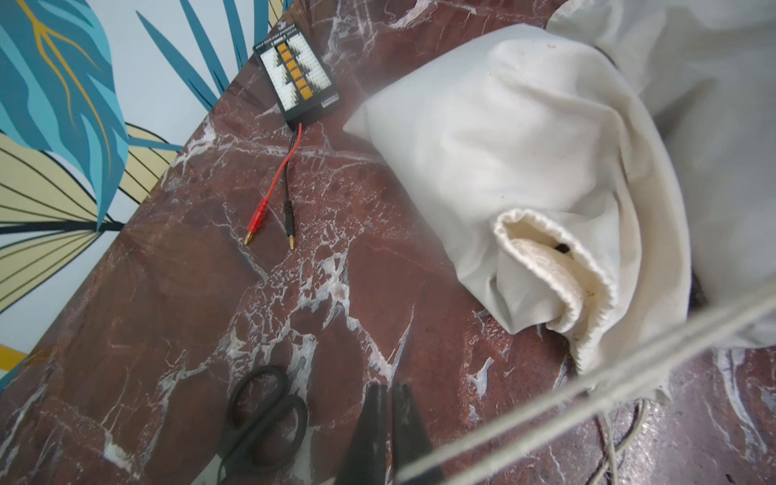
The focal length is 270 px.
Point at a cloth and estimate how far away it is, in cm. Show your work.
Location: (515, 137)
Edges: (446, 54), (658, 332)
Apparent span = sqrt((658 - 446)^2 + (332 - 54)^2) = 350 px
Real span: about 21.6 cm
Distance = focal length * real span / apparent span = 270 * 21.6 / 350 = 16.7 cm
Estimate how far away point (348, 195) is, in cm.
26.8
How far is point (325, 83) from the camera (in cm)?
30.2
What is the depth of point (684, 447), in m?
0.164
